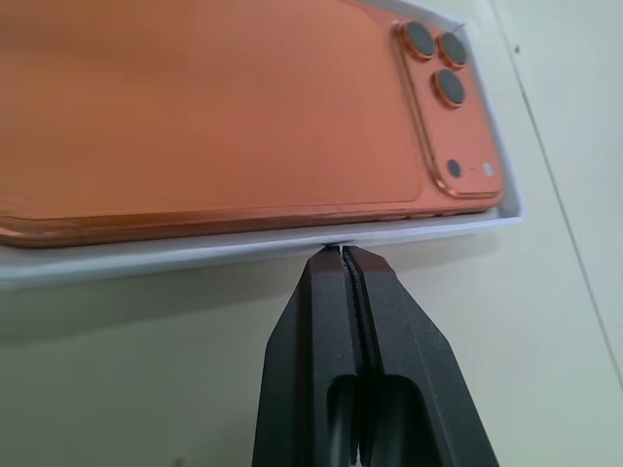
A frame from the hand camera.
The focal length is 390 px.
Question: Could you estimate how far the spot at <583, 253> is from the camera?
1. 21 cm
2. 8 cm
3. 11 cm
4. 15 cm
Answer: 1. 21 cm

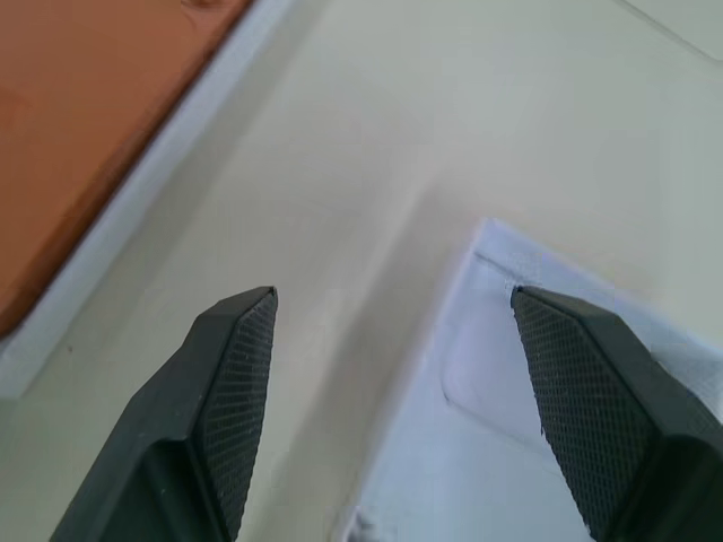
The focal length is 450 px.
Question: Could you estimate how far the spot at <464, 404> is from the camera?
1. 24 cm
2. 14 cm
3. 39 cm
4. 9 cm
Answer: 2. 14 cm

